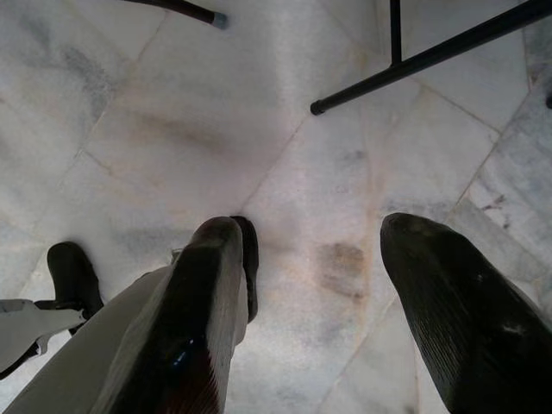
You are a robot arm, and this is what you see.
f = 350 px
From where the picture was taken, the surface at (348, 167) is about 64 cm away.
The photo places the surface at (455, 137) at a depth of 65 cm.
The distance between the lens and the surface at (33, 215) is 66 cm.
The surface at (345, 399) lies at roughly 66 cm from the camera.
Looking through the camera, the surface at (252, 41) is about 64 cm away.
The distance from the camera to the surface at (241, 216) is 65 cm.
